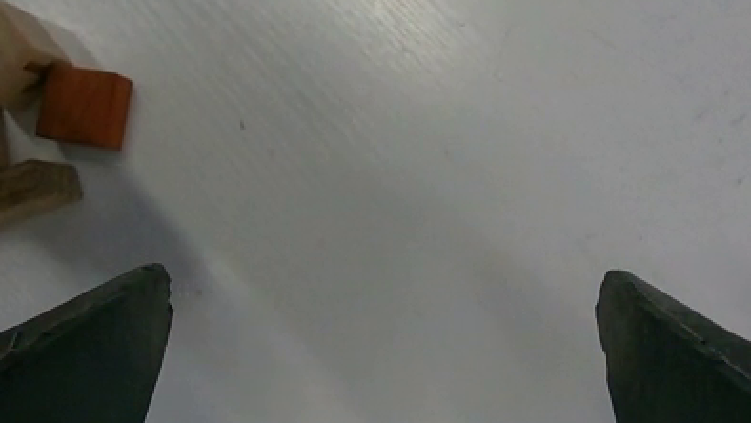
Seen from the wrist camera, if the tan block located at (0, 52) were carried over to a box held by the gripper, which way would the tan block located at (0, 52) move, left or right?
right
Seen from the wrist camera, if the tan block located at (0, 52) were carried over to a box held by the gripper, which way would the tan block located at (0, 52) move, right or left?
right
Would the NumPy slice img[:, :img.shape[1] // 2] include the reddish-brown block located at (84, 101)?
yes
